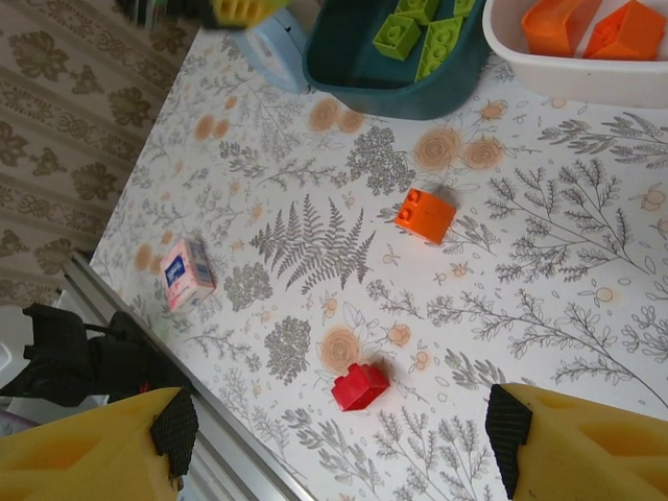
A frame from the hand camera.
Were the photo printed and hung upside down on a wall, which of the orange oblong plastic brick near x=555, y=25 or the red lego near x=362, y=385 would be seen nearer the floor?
the orange oblong plastic brick

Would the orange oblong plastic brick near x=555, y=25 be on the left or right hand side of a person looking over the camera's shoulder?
right

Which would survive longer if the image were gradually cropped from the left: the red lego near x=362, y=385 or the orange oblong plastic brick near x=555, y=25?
the orange oblong plastic brick

